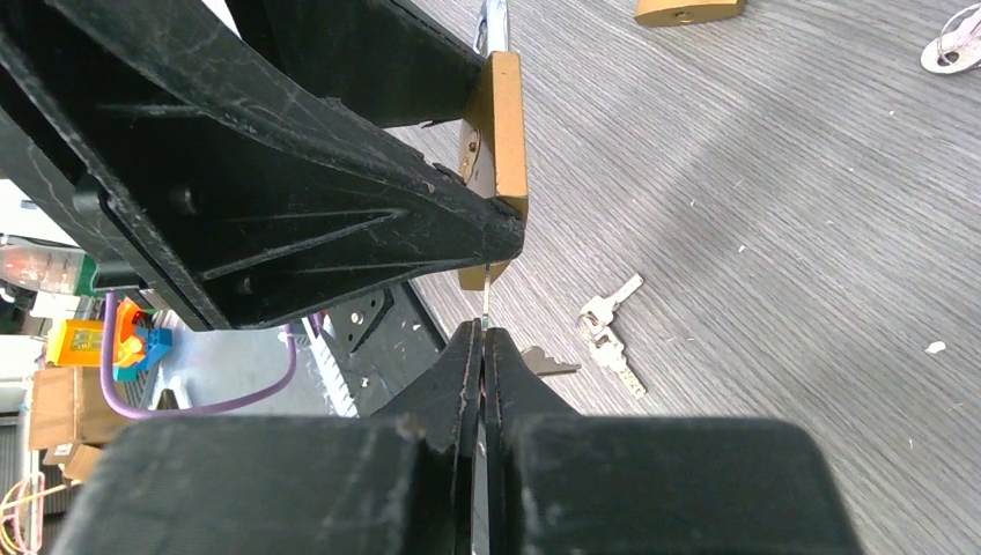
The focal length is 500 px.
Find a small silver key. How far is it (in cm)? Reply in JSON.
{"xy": [607, 346], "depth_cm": 27.4}
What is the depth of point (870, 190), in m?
0.206
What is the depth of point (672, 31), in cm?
27.5
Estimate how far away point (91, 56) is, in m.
0.075
